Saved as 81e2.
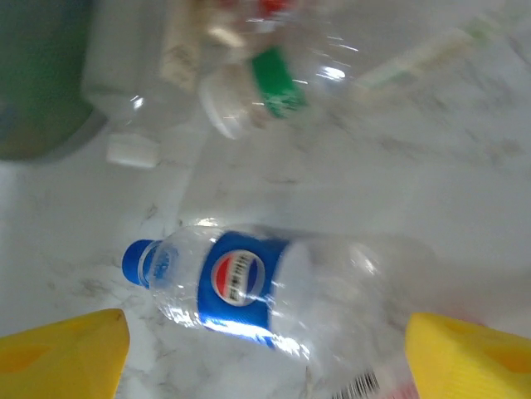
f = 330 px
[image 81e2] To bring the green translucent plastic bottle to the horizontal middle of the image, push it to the right.
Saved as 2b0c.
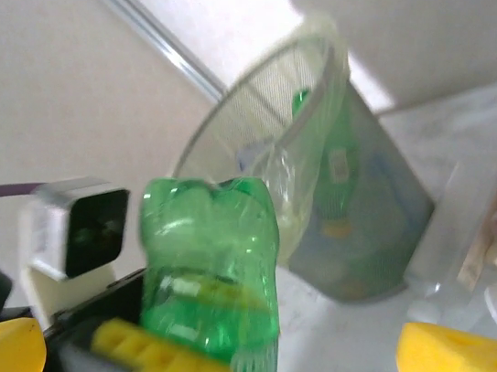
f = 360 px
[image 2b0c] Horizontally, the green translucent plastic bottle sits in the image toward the right.
